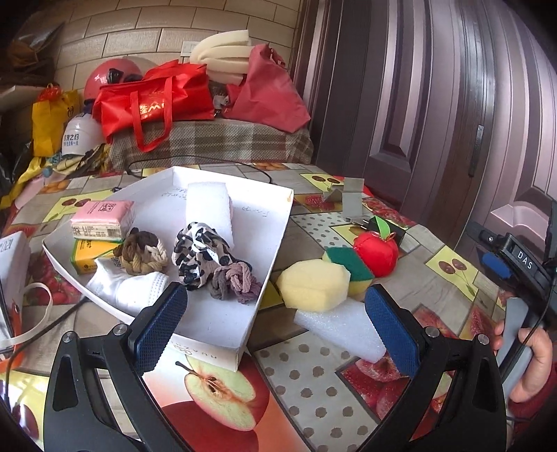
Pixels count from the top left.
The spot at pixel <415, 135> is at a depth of 0.59 meters.
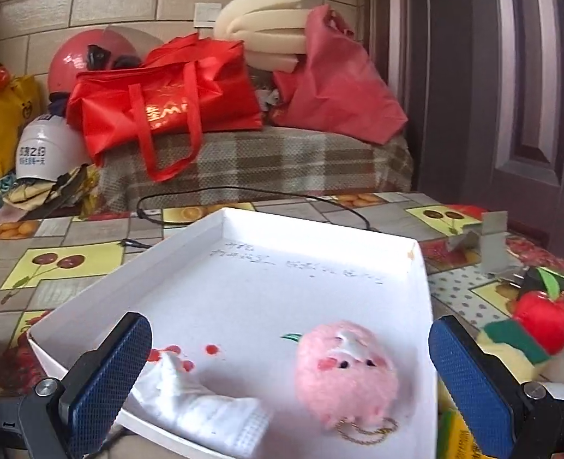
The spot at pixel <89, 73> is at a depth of 0.55 meters.
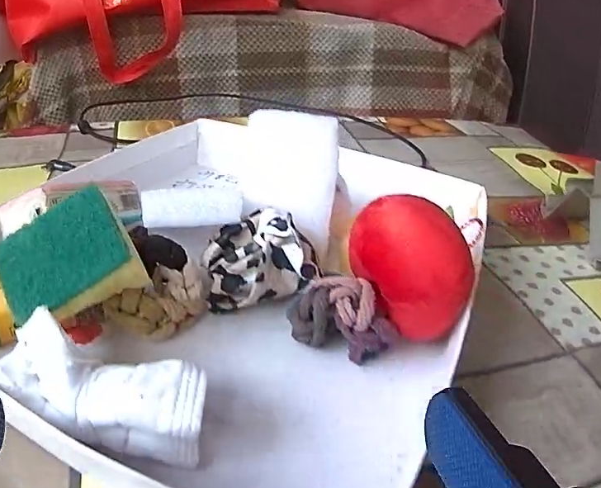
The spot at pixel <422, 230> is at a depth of 0.21 meters.
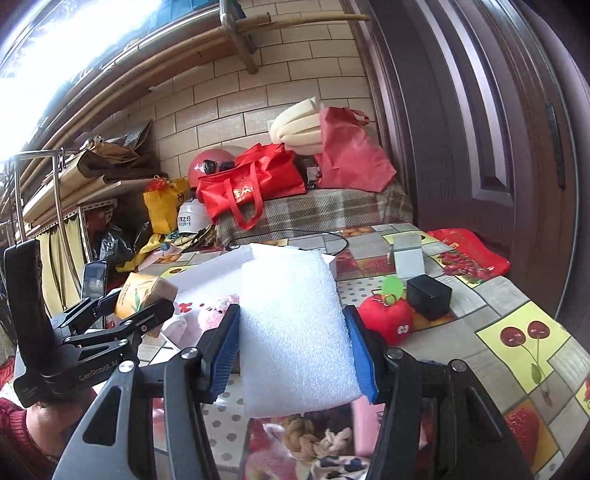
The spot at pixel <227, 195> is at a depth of 0.78 meters.
